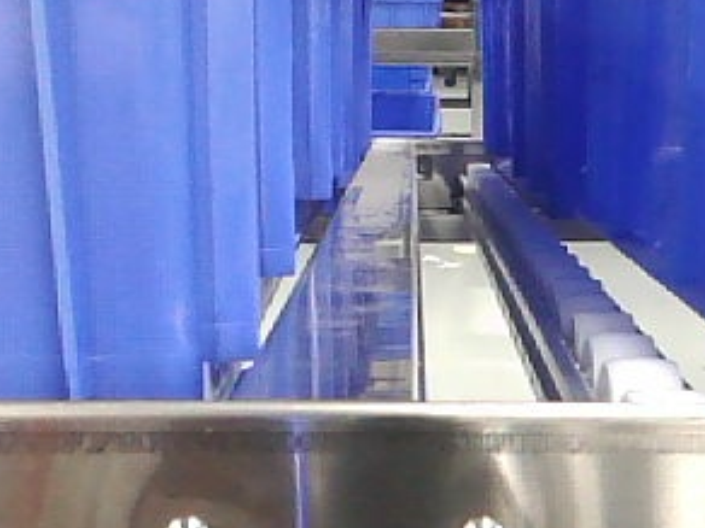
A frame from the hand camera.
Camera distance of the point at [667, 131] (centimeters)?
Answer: It's about 42.7cm away.
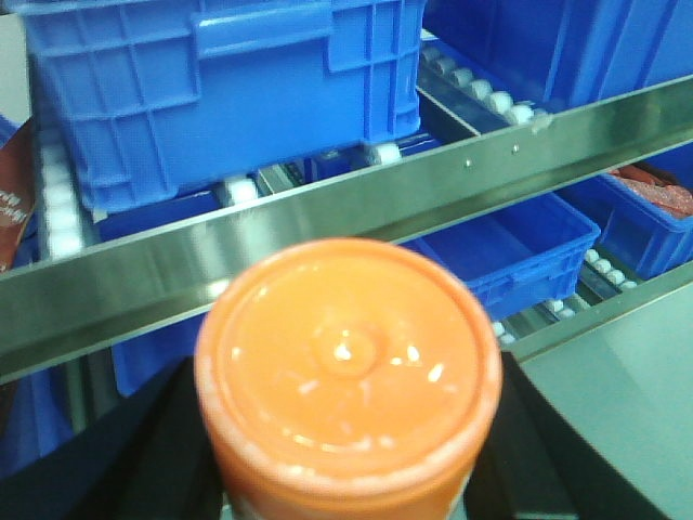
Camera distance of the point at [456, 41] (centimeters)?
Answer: It's about 75.4cm away.
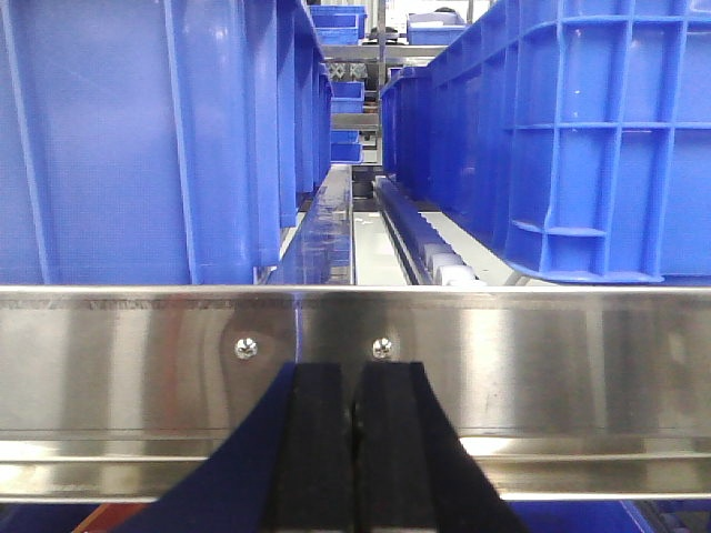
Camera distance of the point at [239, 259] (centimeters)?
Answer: It's about 27.2cm away.
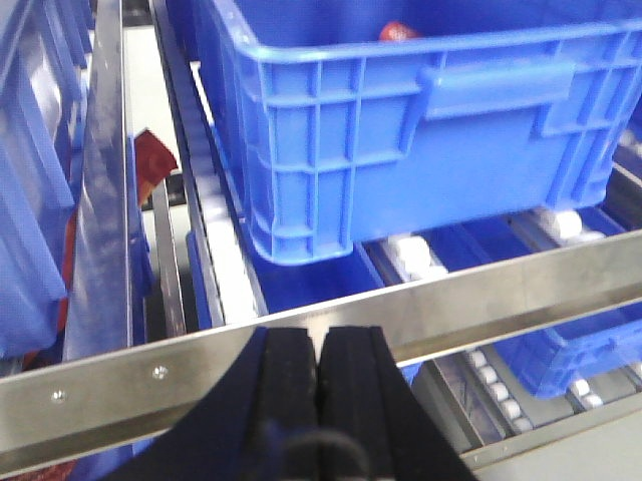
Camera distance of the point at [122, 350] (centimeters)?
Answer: It's about 29.3cm away.
